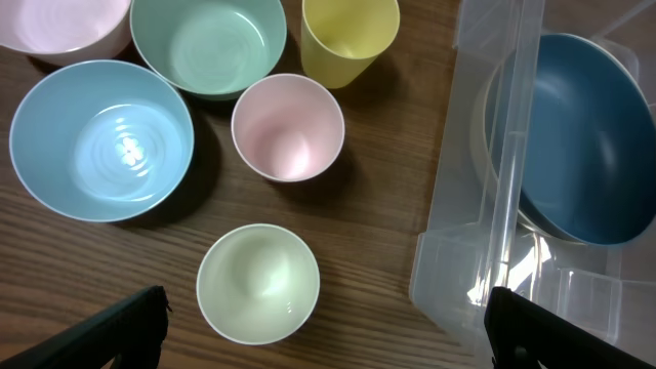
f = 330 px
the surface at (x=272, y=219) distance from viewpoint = 29.8 cm
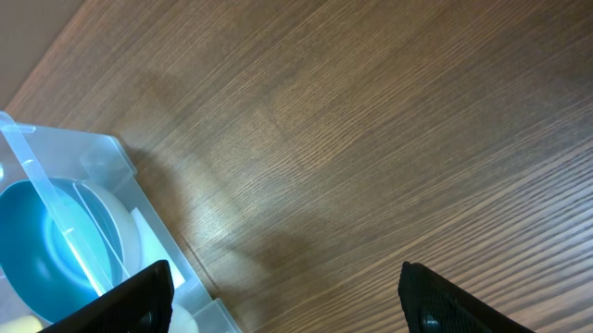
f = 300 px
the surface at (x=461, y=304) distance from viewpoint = 6.6 cm
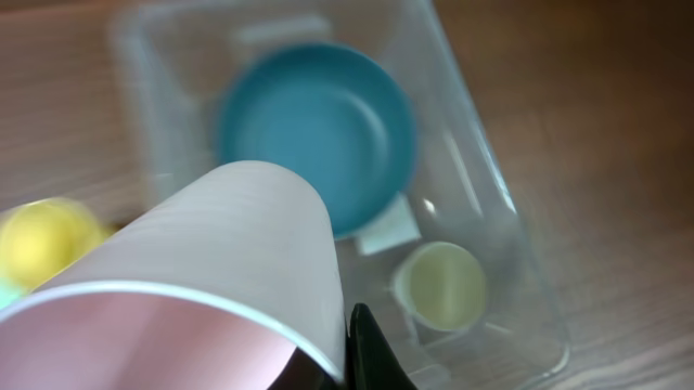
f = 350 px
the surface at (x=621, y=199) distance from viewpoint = 46.3 cm
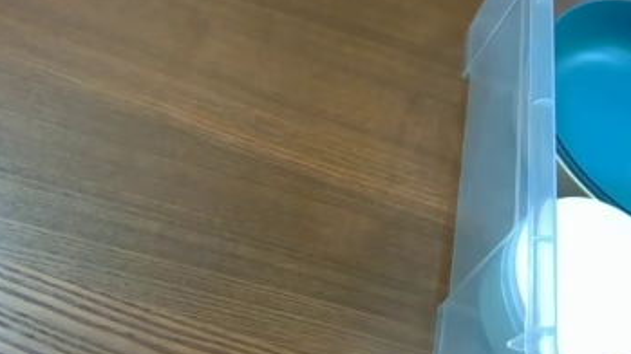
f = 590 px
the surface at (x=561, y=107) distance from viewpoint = 45.0 cm
